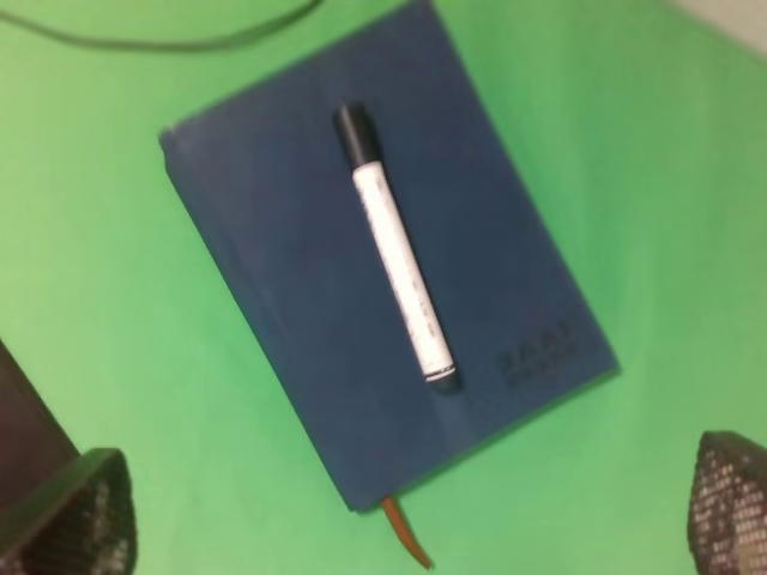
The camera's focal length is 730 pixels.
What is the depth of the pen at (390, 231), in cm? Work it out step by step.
True span ~ 15.1 cm
Edge pixels: (347, 104), (442, 386)
Apparent span = sqrt((442 - 347)**2 + (386 - 104)**2) = 298 px
Distance = focal length * true span / apparent span = 730 * 15.1 / 298 = 37.0 cm
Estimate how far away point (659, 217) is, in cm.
40.5
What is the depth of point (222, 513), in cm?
37.9
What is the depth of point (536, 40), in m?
0.403
